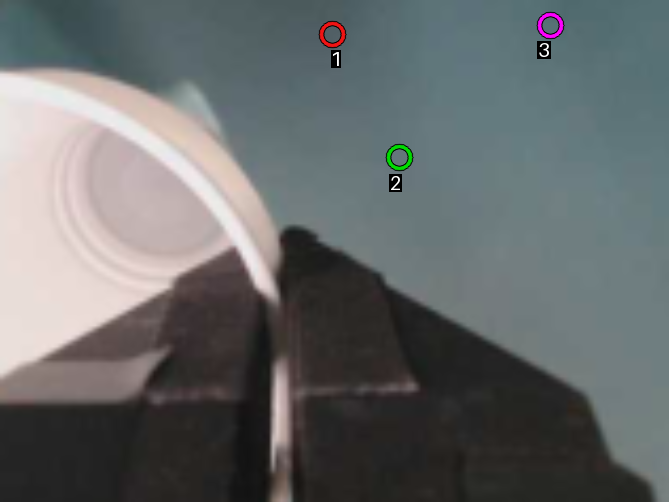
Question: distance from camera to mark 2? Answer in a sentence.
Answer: Mark 2 appears at a camera distance of 29.3 centimetres.

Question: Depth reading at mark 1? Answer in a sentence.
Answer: The range from the camera to mark 1 is 28.0 centimetres.

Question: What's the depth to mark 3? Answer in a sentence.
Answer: Seen from the camera, mark 3 lies at a depth of 27.7 centimetres.

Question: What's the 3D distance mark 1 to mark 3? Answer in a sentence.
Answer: The segment joining mark 1 and mark 3 has a length of 5.3 centimetres.

